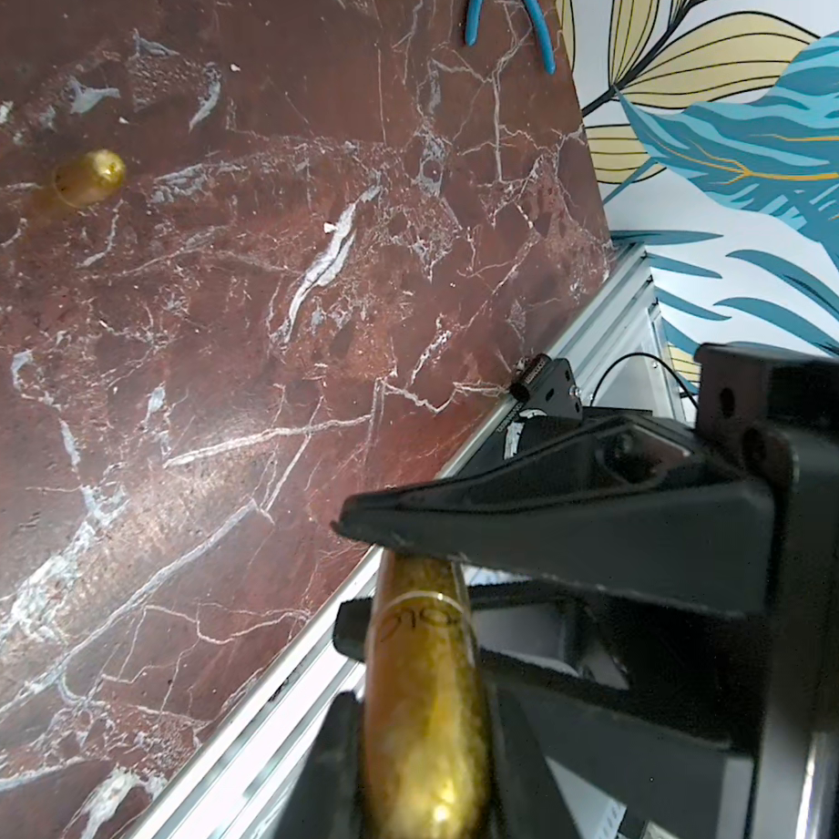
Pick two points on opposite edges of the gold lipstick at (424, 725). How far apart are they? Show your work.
Real size: about 1.7 cm
Edges: (363, 725), (489, 725)
Size in the image = 489 - 363 = 126 px
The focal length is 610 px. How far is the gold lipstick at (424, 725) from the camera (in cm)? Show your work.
Distance = focal length * real size / size in the image = 610 * 1.7 / 126 = 8.2 cm
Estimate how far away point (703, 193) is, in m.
0.66
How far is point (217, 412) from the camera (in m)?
0.35
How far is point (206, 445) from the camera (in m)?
0.34
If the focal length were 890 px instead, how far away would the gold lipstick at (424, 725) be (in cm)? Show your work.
Distance = focal length * real size / size in the image = 890 * 1.7 / 126 = 12.0 cm
